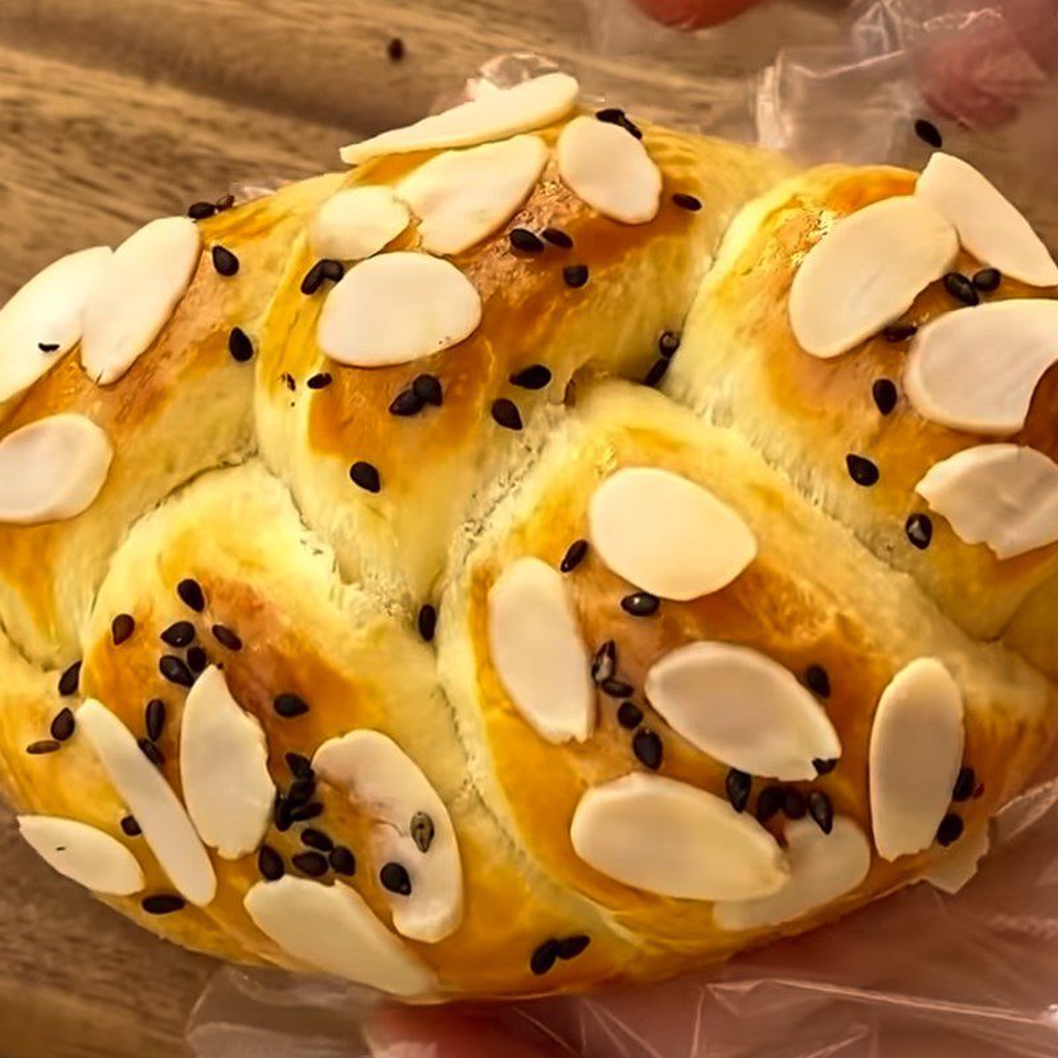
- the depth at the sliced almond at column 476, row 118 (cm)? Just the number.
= 20.9
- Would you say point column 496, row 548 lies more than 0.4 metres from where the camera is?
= no
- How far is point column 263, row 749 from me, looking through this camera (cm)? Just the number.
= 19.6
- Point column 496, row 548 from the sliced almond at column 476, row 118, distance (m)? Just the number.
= 0.040
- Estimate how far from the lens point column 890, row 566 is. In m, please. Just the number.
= 0.193
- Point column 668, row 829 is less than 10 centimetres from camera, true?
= no
